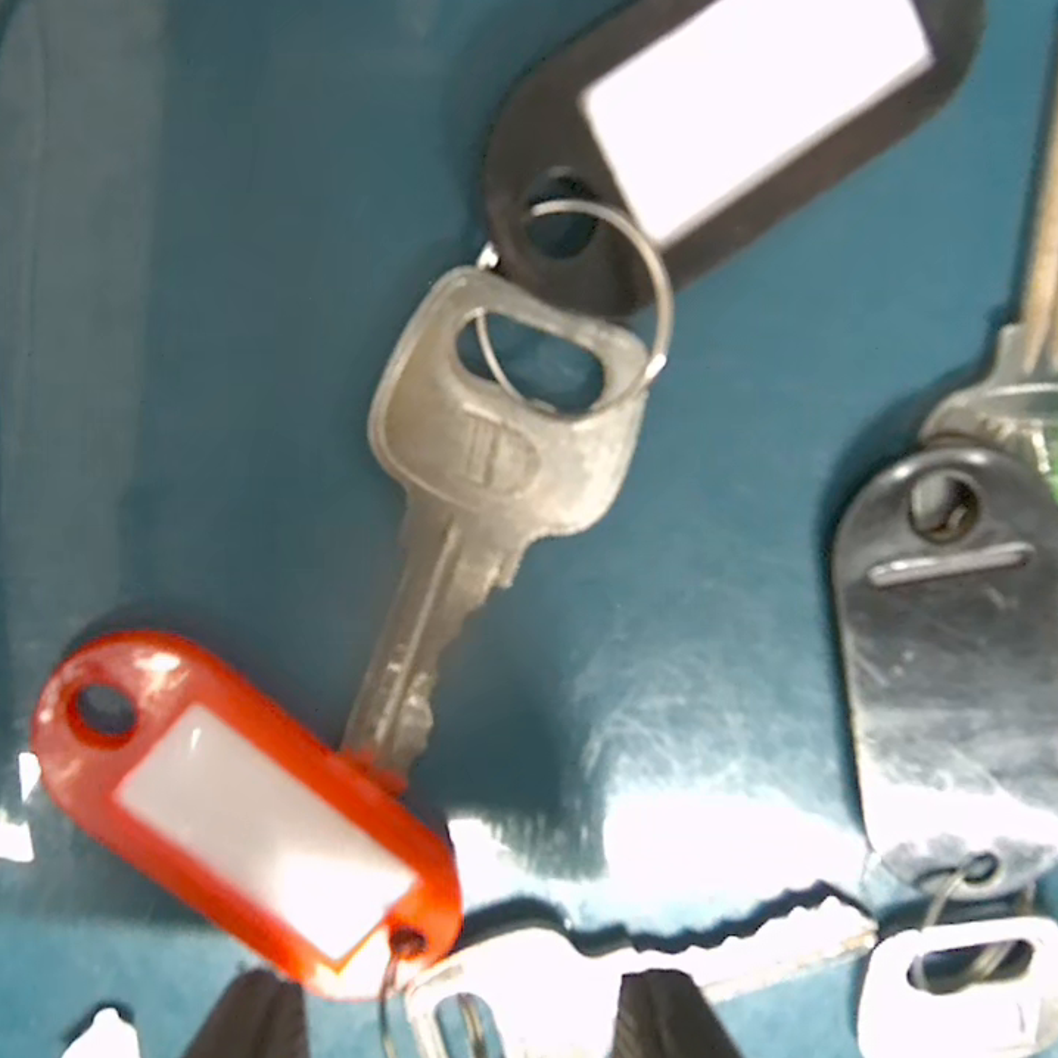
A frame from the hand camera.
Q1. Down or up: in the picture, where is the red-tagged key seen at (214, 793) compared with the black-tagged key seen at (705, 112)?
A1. down

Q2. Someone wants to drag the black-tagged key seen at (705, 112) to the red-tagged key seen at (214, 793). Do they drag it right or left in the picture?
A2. left

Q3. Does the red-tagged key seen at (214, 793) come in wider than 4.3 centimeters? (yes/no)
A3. no

